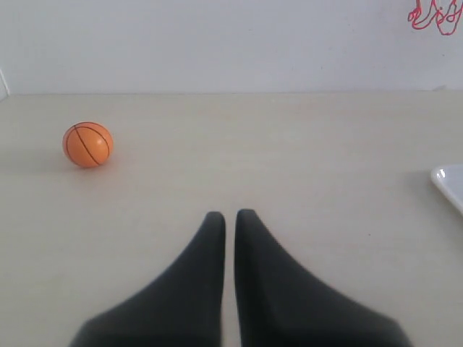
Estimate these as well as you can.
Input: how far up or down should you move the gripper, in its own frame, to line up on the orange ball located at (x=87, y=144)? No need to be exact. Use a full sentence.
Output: In gripper coordinates, the vertical correction needed to align with the orange ball located at (x=87, y=144) is 7 centimeters down.
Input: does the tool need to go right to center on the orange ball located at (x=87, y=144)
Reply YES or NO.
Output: NO
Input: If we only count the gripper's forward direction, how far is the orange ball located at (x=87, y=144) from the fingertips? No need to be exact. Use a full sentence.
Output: Depth-wise, along the approach, the orange ball located at (x=87, y=144) lies in front of the fingers by 33 centimeters.
